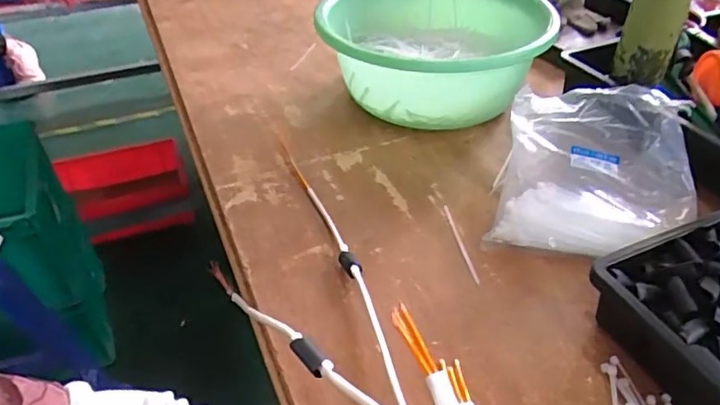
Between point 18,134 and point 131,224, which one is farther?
point 131,224

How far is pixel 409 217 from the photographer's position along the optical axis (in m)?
0.576

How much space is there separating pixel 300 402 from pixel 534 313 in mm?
214

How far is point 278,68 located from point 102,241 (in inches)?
38.96

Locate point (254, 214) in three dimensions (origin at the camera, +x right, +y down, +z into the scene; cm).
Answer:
(-11.2, 1.3, 59.8)

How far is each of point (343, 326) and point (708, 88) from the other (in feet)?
2.004

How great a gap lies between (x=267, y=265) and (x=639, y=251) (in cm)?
34.0

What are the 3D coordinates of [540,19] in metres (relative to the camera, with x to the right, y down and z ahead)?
(0.271, -0.274, 0.797)

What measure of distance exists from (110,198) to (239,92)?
1.028 meters

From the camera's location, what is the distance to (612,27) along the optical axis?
0.877 meters

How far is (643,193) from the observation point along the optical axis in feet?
1.787

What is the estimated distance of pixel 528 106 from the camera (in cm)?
64.2

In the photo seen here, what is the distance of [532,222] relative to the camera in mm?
534

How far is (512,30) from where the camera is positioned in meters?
0.821

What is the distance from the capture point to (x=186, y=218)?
1.561 m

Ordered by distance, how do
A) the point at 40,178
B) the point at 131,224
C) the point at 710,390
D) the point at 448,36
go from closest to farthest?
the point at 710,390 → the point at 448,36 → the point at 40,178 → the point at 131,224

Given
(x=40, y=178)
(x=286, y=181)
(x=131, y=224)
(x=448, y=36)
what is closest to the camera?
(x=286, y=181)

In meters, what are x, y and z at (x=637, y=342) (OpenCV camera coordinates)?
(0.217, 0.110, 0.398)

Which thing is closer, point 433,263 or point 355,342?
point 355,342

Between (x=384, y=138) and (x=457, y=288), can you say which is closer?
(x=457, y=288)

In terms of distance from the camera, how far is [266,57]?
0.910m

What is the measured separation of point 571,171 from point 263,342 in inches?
14.08

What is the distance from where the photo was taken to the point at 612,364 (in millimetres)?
417
